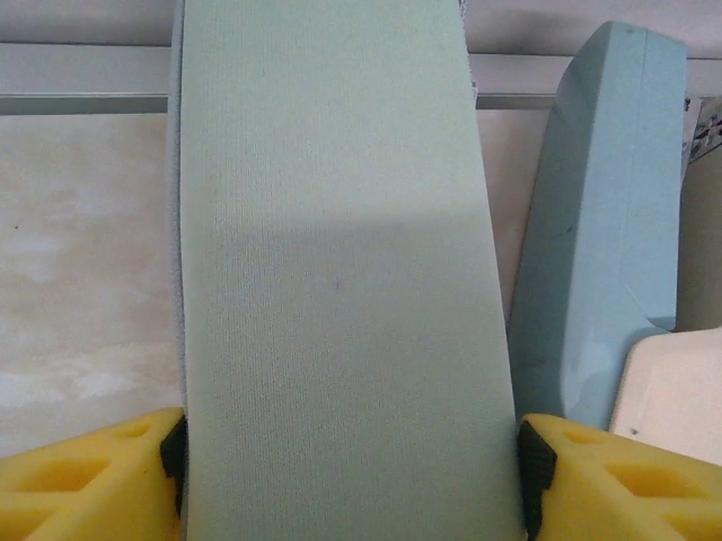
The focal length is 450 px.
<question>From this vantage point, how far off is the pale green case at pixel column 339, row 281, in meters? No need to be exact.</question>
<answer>0.09</answer>
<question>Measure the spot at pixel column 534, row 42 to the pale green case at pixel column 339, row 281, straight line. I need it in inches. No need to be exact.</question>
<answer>6</answer>
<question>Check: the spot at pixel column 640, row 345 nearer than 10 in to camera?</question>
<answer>yep</answer>
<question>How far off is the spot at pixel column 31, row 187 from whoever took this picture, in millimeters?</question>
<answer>123</answer>
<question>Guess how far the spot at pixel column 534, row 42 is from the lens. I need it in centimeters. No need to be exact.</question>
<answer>18</answer>
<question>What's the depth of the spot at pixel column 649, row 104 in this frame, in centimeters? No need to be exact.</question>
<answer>13</answer>
